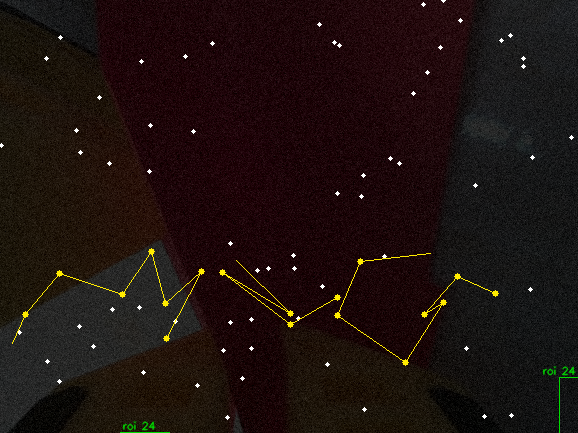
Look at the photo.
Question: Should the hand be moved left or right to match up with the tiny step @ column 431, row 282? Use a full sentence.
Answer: To reach the tiny step @ column 431, row 282, the hand has to go right.

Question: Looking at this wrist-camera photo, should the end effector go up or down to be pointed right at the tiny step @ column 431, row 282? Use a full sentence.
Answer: As shown by the wrist cam, the gripper reaches the tiny step @ column 431, row 282 in aim by moving up.

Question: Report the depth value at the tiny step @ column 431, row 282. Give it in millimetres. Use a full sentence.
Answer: The tiny step @ column 431, row 282 sits 80 millimetres from the camera.

